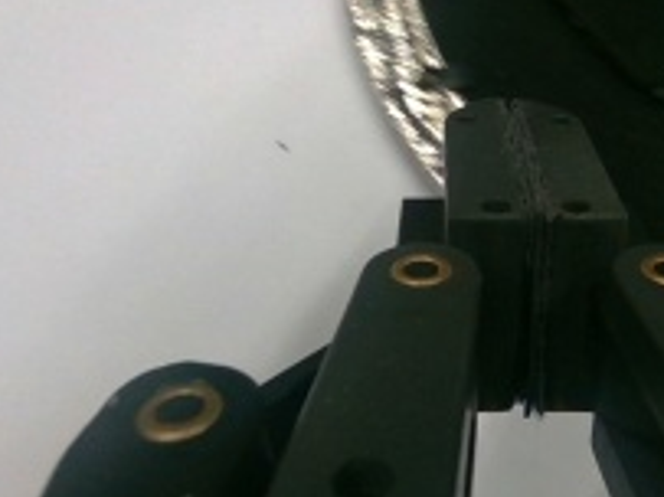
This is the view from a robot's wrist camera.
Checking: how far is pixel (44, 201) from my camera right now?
15.5cm
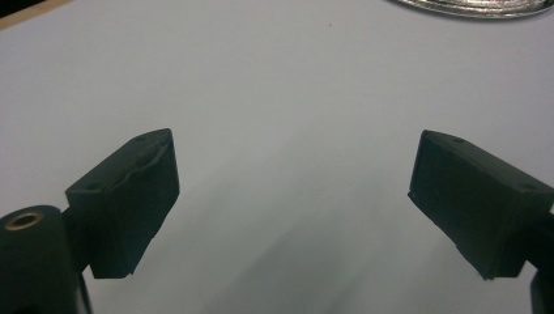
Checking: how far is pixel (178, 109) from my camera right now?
18.8cm
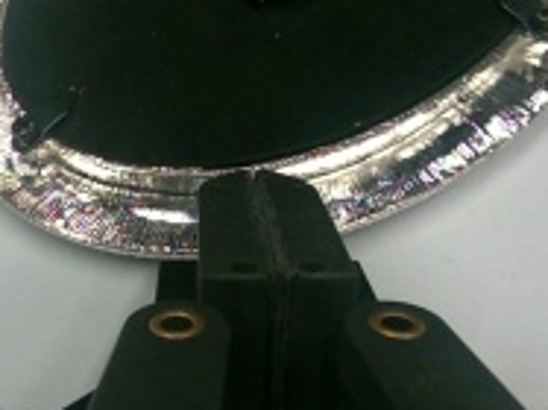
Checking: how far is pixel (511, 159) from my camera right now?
12.5cm
